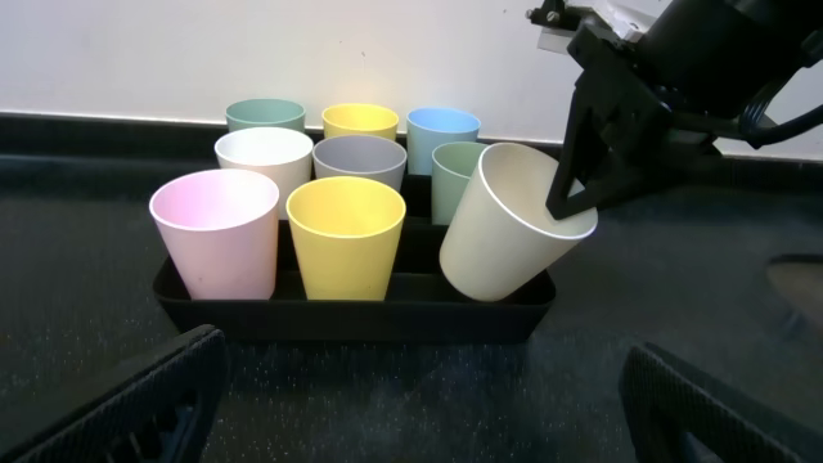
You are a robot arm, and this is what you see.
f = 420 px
1. If the image were flipped top-to-bottom, would the yellow cup at [343, 237] lie to the right or left of the cream cup at [507, 225]?
left
2. In a mirror-image copy of this picture, where would the yellow cup at [343, 237] be relative to the pink cup at [216, 232]: right or left?
left
3. Which would survive longer if the image were gradually cropped from the right: the pink cup at [216, 232] or the cream cup at [507, 225]?
the pink cup
